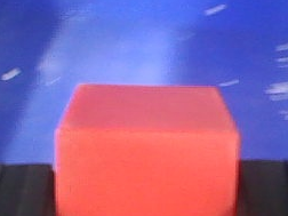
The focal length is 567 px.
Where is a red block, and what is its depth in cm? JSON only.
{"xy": [146, 192], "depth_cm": 10.7}
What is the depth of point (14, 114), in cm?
48.8
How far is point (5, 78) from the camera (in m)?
0.52
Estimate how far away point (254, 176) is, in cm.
10.6
